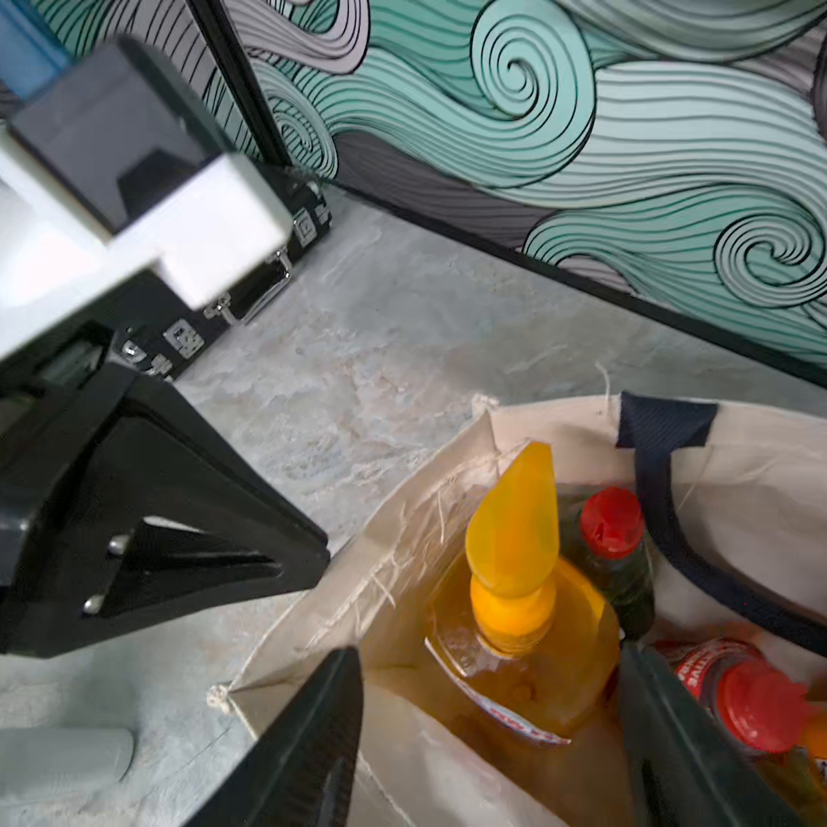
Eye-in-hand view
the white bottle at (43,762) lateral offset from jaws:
left 29.0 centimeters
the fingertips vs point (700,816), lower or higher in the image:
higher
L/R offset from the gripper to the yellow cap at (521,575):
right 1.3 centimeters
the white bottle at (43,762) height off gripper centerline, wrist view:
down 24.2 centimeters
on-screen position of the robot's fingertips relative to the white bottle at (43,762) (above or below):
above
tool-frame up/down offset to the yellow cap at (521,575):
down 3.2 centimeters
